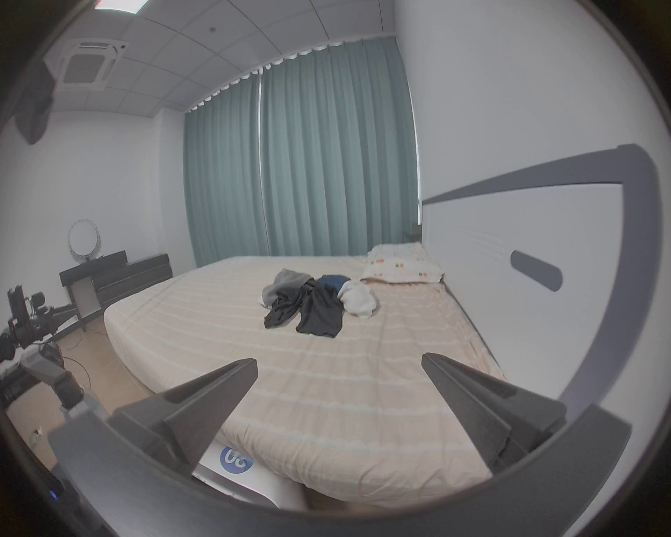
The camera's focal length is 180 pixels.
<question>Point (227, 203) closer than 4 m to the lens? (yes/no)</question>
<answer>yes</answer>
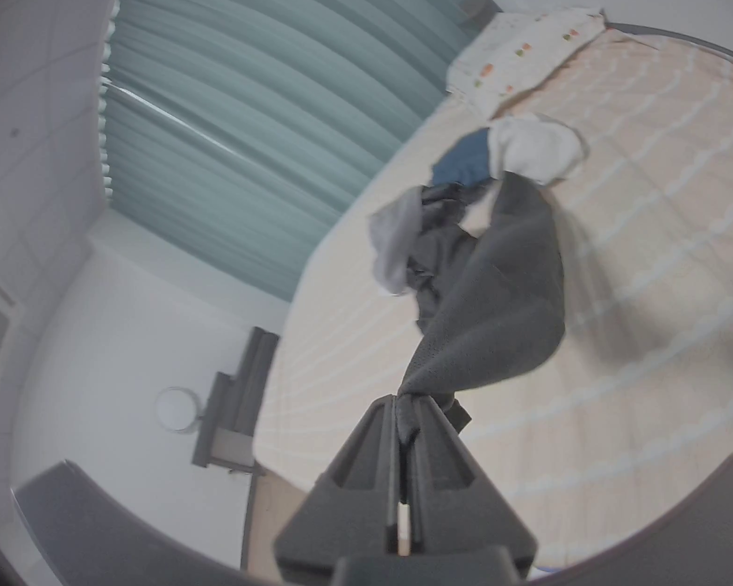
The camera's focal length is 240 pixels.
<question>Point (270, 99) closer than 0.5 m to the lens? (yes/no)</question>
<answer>no</answer>
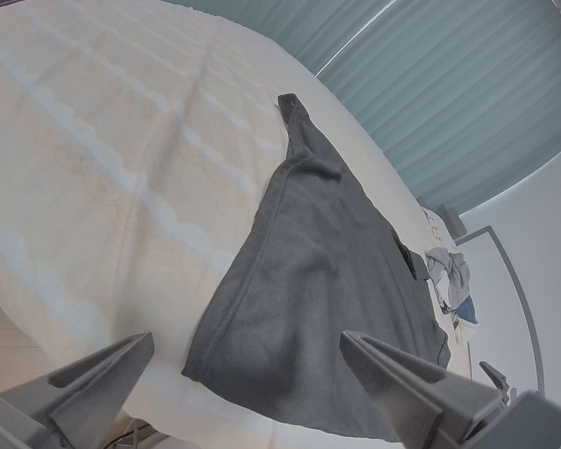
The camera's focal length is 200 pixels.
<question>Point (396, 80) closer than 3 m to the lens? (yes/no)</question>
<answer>yes</answer>
